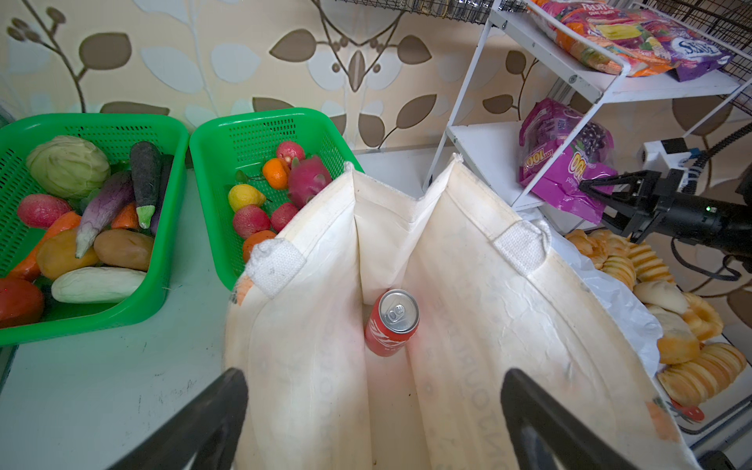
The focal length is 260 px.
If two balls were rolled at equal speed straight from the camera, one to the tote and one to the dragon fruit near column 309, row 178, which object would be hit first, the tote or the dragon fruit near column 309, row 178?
the tote
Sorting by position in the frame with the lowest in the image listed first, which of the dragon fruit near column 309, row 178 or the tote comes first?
the tote
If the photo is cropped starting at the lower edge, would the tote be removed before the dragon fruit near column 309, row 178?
yes
